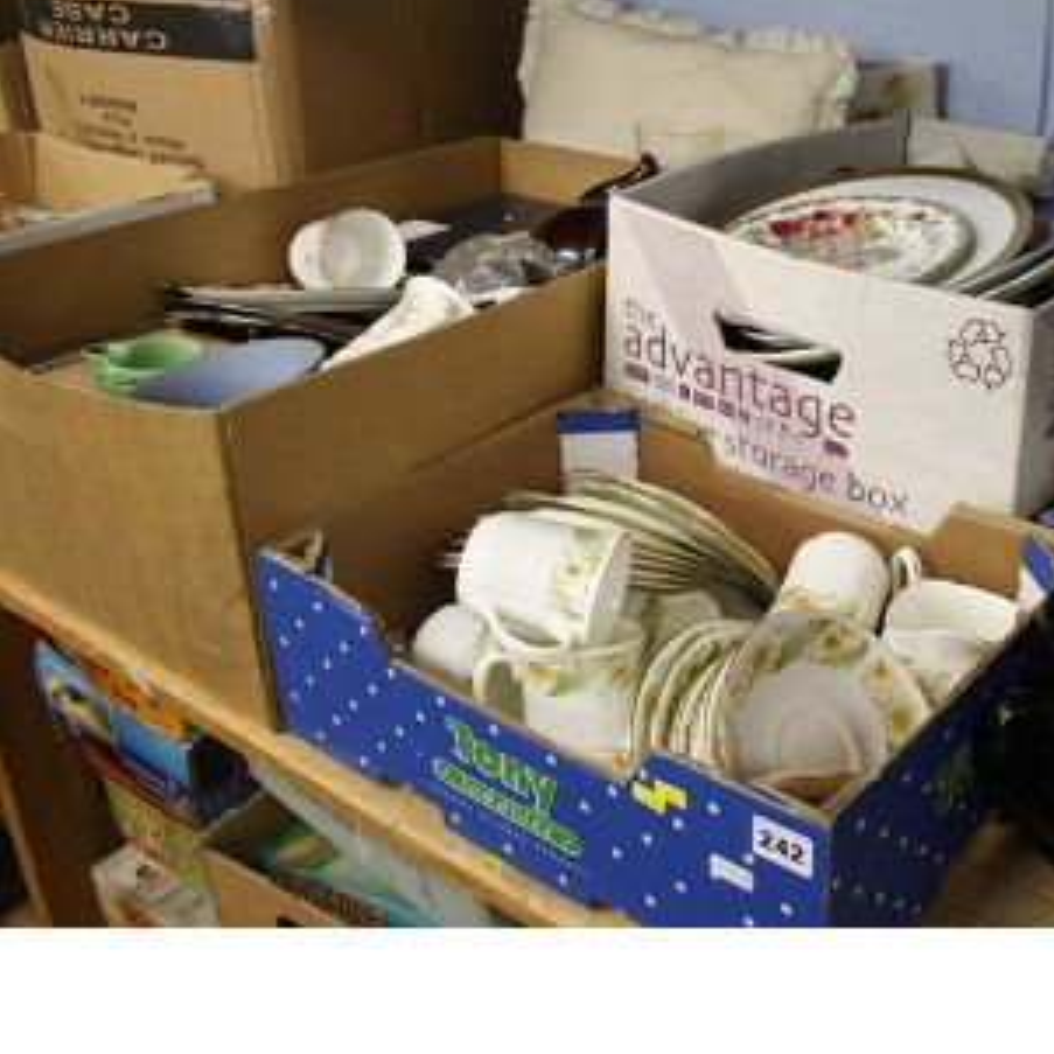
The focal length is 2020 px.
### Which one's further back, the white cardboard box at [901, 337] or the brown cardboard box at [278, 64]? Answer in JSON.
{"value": "brown cardboard box"}

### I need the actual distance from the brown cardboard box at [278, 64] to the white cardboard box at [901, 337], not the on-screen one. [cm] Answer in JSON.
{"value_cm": 71}

